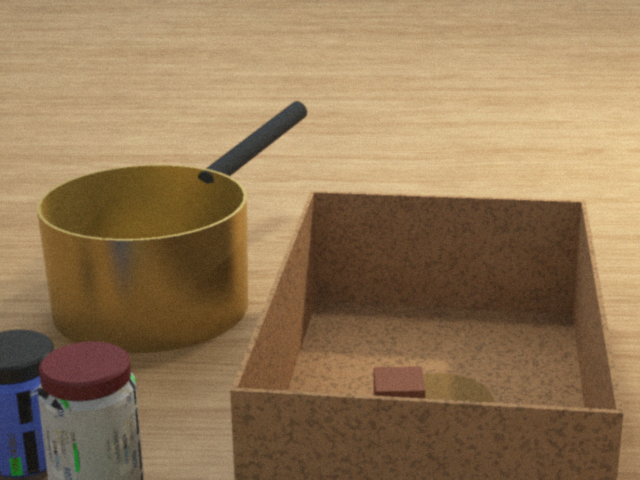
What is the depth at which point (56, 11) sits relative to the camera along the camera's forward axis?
245.7 centimetres

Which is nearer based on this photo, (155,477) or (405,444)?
(405,444)

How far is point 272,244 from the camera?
1.344 m

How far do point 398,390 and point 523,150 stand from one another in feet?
2.436

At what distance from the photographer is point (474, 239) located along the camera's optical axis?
3.784 feet

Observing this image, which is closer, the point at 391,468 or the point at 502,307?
the point at 391,468

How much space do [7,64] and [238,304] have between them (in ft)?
3.561

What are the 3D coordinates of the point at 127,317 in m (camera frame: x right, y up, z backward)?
(-0.176, -0.071, -1.100)

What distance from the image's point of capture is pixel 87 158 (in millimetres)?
1620

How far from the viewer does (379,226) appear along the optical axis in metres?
1.161

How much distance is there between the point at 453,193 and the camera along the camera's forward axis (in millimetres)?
1482

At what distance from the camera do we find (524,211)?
3.725ft

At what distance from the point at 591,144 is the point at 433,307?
0.561 meters

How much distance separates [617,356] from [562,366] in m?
0.059

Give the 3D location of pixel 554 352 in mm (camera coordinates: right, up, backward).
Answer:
(214, -103, -1100)

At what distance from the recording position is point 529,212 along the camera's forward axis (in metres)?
1.135

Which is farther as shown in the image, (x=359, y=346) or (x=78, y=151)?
(x=78, y=151)
